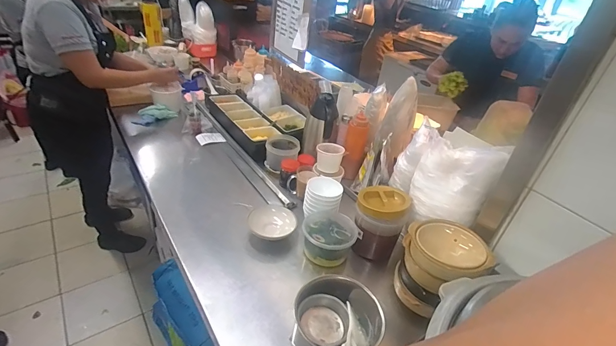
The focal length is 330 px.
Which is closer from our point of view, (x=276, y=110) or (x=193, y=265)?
(x=193, y=265)

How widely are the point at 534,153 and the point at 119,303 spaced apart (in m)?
1.931

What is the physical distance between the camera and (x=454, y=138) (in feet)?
2.895

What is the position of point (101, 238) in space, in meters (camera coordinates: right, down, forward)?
(-1.287, 0.410, 2.063)

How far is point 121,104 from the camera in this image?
160.2cm

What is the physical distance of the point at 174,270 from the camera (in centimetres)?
124.9

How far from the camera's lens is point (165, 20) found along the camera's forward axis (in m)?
2.166

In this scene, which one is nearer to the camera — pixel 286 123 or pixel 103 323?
pixel 286 123

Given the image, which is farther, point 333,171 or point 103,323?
point 103,323

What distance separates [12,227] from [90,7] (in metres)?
1.712

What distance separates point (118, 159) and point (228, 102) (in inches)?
31.77

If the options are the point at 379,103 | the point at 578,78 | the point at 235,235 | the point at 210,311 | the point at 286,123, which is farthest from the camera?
the point at 286,123

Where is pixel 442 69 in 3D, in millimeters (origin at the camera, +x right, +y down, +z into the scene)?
(721, -559, 1781)

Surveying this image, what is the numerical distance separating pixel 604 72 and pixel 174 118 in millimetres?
1478

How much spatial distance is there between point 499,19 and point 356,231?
1.280 m

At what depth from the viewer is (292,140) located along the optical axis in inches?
48.61

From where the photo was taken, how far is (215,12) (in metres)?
2.003

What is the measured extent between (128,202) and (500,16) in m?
2.326

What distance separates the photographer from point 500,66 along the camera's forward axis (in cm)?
164.2

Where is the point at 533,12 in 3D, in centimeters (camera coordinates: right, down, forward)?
(98.3, -70.0, 144.5)

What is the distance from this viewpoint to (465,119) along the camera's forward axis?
5.975 feet

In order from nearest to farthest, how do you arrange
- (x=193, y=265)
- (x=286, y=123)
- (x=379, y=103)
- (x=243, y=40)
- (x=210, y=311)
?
(x=210, y=311) < (x=193, y=265) < (x=379, y=103) < (x=286, y=123) < (x=243, y=40)

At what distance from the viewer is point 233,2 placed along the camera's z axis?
1988 mm
